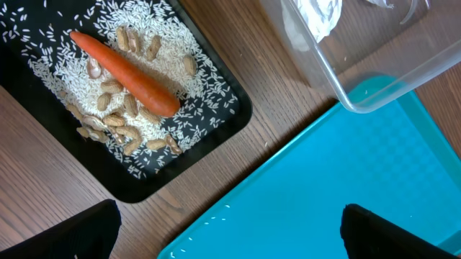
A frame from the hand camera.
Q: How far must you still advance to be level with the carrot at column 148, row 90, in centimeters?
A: 16.9 cm
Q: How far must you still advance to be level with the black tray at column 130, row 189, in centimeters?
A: 15.2 cm
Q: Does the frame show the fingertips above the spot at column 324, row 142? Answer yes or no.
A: No
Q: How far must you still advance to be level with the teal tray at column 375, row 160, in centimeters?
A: 19.0 cm
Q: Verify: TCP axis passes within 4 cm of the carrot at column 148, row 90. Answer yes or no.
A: No
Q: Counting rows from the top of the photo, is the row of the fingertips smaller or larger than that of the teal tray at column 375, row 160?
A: Larger
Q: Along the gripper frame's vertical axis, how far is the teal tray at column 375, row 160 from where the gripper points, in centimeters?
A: Down 10.1 cm
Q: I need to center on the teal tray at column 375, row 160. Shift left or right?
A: Right
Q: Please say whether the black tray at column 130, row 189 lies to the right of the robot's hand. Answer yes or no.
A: No
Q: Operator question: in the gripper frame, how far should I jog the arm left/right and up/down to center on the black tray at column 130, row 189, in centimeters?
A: Left 12.2 cm, down 11.8 cm
